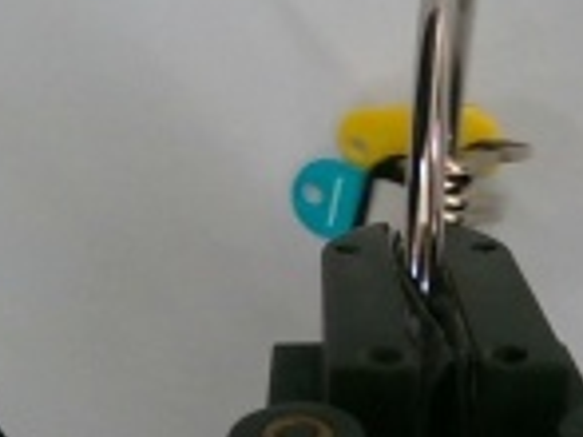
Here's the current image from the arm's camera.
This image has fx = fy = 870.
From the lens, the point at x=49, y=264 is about 0.259 meters away.
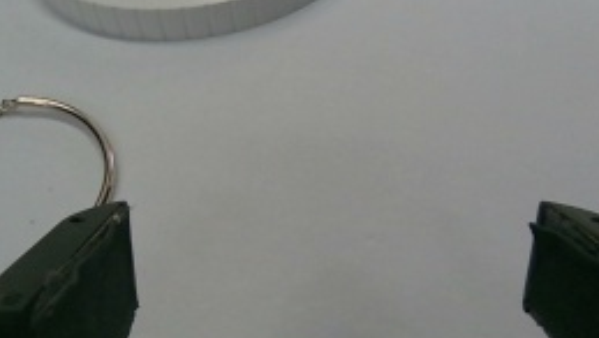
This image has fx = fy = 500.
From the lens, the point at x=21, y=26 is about 0.231 meters away.
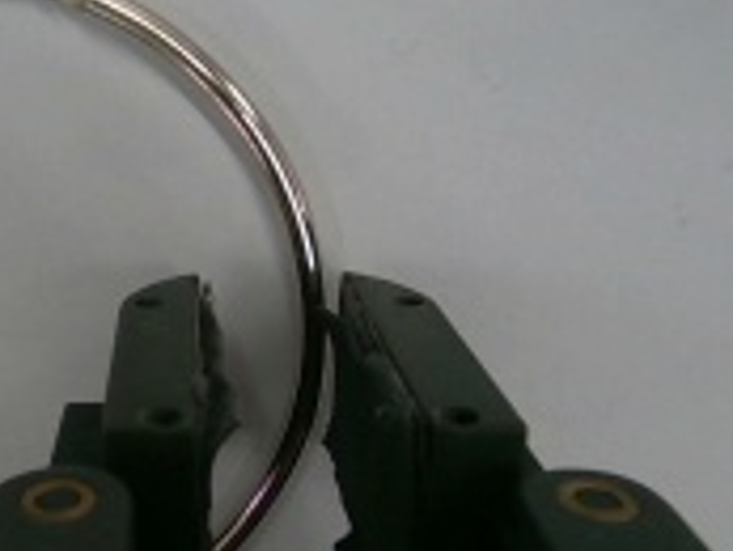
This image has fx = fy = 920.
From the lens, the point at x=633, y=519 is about 0.069 meters away.
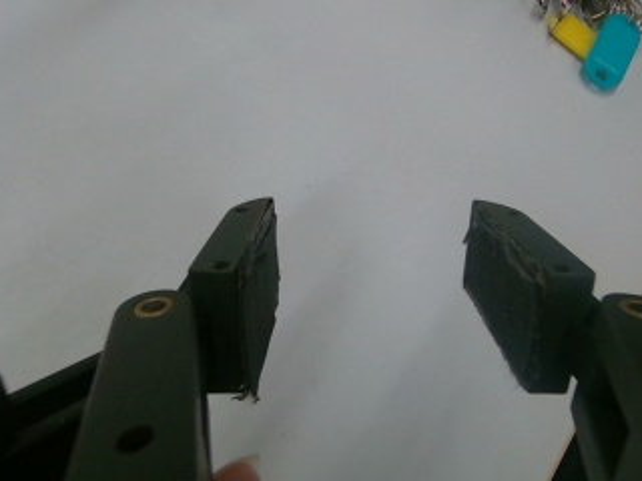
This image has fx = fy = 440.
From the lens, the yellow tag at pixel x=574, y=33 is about 0.219 meters away.
